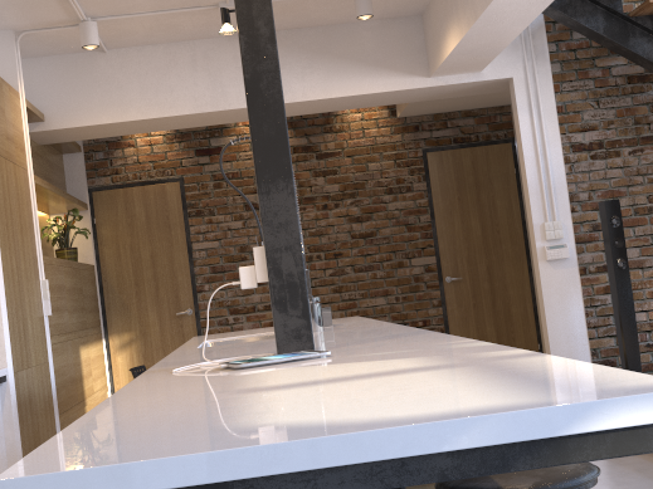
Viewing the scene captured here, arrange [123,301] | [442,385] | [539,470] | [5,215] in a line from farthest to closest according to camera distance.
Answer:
[123,301] > [5,215] > [539,470] > [442,385]

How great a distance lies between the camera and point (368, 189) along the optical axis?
9451 mm

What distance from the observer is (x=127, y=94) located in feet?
24.9

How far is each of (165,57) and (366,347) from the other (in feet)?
17.0

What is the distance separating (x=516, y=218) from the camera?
31.2 feet

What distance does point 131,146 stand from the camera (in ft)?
30.6

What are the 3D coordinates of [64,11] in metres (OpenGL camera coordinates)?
(-1.54, 1.37, -6.53)

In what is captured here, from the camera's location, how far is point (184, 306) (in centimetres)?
929

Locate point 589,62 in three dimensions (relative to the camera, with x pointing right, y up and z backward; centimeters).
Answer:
(184, 128, -782)

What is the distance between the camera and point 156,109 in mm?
7607

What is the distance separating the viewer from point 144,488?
1250mm

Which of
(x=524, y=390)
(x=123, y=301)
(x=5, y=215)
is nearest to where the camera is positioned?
(x=524, y=390)

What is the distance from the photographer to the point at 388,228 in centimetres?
945

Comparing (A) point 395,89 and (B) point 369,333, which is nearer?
(B) point 369,333

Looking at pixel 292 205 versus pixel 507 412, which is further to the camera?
pixel 292 205

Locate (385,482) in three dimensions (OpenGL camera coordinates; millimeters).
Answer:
(67, -271, -1278)

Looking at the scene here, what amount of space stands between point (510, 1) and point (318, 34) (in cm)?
218

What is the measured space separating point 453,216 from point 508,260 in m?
0.60

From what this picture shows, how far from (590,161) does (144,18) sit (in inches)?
127

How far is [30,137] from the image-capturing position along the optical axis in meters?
7.76

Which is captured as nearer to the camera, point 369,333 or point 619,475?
point 369,333

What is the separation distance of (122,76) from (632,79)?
3.55m

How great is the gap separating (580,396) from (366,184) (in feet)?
26.7
